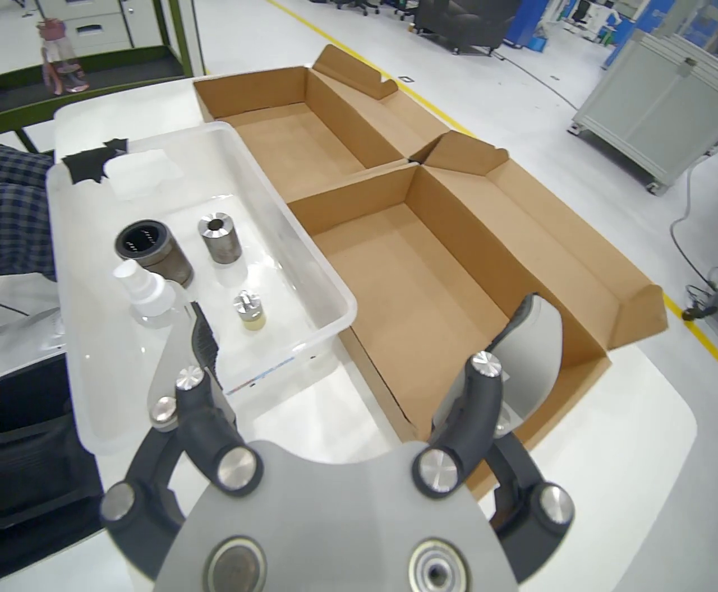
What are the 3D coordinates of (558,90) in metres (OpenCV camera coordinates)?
(2.510, -2.302, 2.843)

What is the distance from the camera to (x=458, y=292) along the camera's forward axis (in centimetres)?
34.9

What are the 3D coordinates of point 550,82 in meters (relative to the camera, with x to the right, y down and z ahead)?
(2.490, -2.472, 2.939)

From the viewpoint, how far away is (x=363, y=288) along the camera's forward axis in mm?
336

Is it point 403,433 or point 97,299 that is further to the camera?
point 97,299

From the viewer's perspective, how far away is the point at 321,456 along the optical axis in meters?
0.242

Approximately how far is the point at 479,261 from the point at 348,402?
24.1 cm

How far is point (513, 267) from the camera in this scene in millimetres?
308

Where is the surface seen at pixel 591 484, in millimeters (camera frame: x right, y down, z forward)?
(255, 203, 247)

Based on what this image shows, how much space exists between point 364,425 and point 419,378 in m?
0.077

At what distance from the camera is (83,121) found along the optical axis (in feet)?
1.480

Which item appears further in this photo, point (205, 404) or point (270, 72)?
point (270, 72)

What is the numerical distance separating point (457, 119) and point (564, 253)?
1.998m

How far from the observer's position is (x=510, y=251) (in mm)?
306

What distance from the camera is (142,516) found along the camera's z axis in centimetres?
6.2

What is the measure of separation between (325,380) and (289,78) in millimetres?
538

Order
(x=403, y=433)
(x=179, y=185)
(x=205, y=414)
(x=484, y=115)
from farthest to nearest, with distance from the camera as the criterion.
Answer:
(x=484, y=115)
(x=179, y=185)
(x=403, y=433)
(x=205, y=414)

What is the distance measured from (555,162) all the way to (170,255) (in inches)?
98.88

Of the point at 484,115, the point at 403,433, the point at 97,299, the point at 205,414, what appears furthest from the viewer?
the point at 484,115

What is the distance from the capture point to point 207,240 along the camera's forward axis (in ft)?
0.975

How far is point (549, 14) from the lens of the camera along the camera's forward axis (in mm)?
3517

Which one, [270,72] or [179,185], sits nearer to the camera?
[179,185]

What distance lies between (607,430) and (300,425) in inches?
13.63
